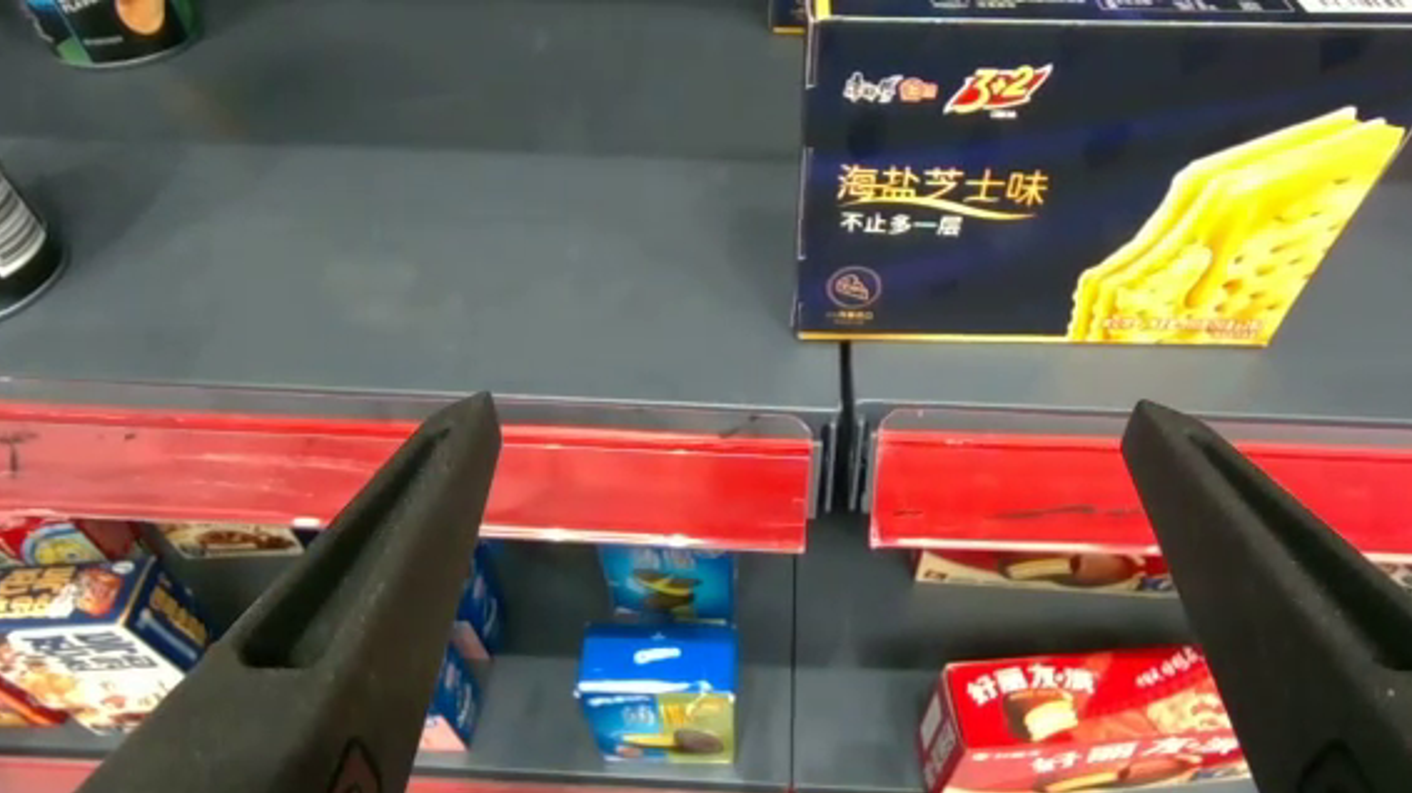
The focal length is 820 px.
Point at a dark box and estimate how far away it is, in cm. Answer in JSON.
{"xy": [1101, 175], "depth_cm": 22.2}
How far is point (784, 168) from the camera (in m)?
0.339
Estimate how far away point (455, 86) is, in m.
0.385
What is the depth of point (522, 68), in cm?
39.5
